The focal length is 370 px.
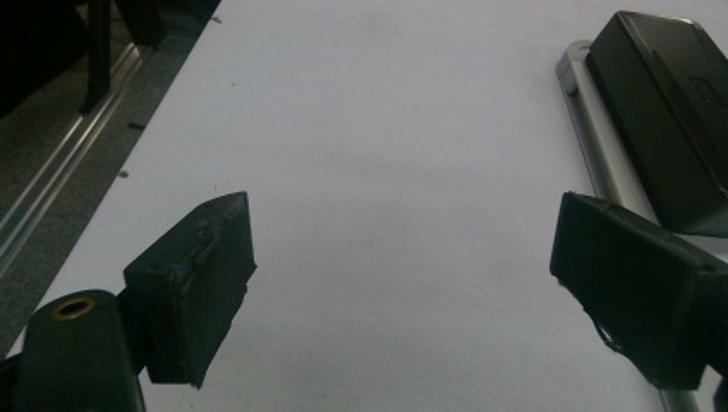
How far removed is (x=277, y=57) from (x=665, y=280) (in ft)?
0.680

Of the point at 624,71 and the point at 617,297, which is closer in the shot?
the point at 617,297

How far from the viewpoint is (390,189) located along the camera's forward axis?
0.560 feet

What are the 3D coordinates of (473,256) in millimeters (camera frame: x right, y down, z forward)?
(45, 21, 155)

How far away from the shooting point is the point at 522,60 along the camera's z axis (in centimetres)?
23.6

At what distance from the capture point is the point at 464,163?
0.602 ft

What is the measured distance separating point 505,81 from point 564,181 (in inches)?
2.95

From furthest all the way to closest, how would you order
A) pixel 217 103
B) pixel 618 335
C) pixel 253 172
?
pixel 217 103
pixel 253 172
pixel 618 335

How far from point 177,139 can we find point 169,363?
0.136 metres

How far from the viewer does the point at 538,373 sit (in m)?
0.132

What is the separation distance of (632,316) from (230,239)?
0.085 m

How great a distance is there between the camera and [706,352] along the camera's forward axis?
6.6 centimetres

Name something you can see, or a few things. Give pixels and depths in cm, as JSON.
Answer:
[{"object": "eraser", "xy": [660, 110], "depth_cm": 17.0}]

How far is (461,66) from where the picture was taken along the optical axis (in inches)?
8.94

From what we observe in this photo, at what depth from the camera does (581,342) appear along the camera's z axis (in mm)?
139

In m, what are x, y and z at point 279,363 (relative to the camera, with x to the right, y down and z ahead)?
(-0.029, 0.053, 0.126)

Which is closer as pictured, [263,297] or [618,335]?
[618,335]

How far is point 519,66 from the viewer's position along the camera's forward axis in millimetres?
233
